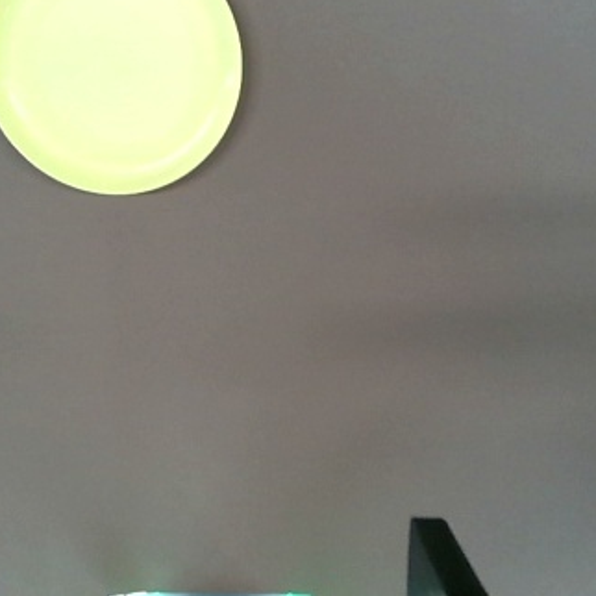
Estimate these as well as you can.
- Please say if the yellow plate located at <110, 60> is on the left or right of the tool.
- Left, judging by the image.
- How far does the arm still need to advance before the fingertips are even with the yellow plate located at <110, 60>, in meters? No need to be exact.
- 0.37 m in the pointing direction.
